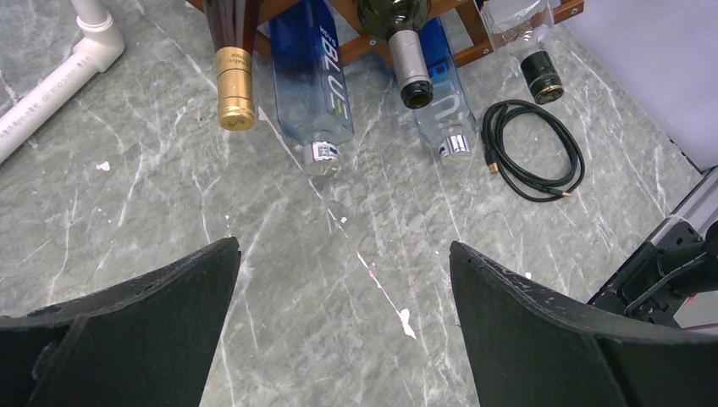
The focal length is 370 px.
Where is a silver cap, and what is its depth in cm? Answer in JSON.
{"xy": [320, 152], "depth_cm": 35.2}
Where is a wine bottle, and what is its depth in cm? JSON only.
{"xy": [233, 48], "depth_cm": 29.9}
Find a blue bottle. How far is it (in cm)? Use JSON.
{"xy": [444, 119], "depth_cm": 40.2}
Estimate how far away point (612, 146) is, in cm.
58.9
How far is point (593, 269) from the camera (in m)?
0.49
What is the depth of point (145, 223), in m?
0.37
